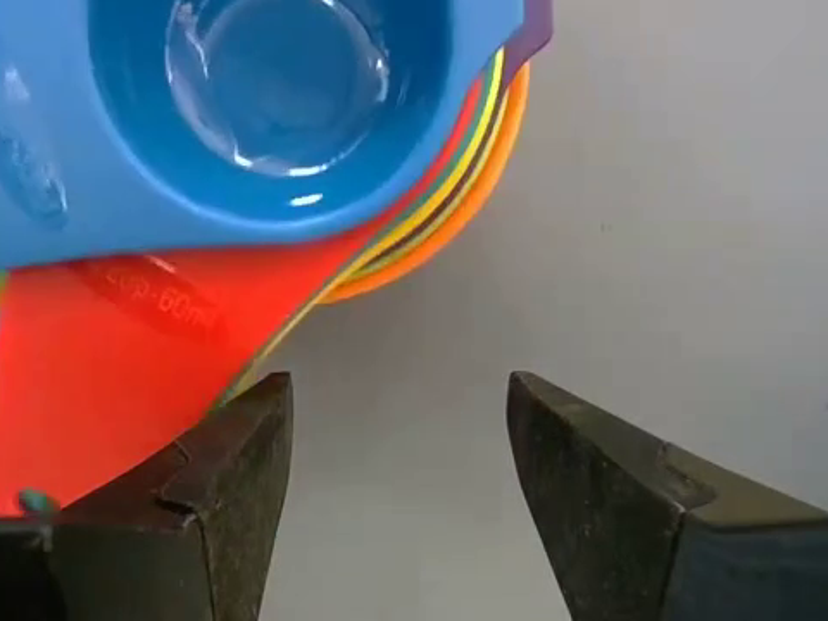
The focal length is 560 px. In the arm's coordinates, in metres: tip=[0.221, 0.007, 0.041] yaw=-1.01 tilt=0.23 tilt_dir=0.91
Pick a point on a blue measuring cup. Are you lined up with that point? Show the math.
Blue measuring cup: at (56, 130)
Going straight down, the gripper lands at: (415, 347)
Error right in the picture: about -0.050 m
Error up in the picture: about 0.048 m
Picture right, in the arm's axes = (cos(yaw), sin(yaw)) = (cos(-1.01), sin(-1.01)) = (0.532, -0.847)
Picture up, in the arm's axes = (-sin(yaw), cos(yaw)) = (0.847, 0.532)
Move = error right * picture right + error up * picture up = -0.050 * (0.532, -0.847) + 0.048 * (0.847, 0.532) = (0.014, 0.068) m
New position = tip + move = (0.221, 0.007) + (0.014, 0.068) = (0.235, 0.075) m
Distance to move = sqrt(0.014^2 + 0.068^2) = 0.069 m
Lined up (within 0.02 m)? 0.069 >= 0.02, so no
